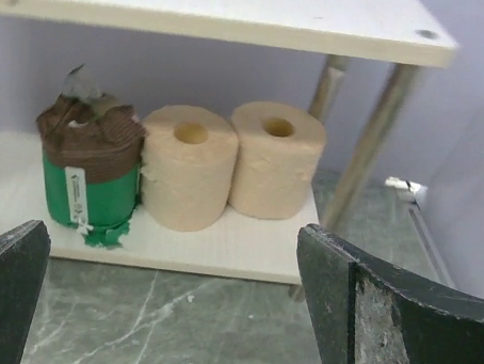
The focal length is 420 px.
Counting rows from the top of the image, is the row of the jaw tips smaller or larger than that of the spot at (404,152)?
The row number is larger for the jaw tips.
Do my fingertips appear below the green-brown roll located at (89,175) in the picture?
Yes.
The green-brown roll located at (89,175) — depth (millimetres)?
It's 435 mm away.
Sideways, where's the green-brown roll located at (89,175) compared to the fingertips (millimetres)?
That's 101 mm left.
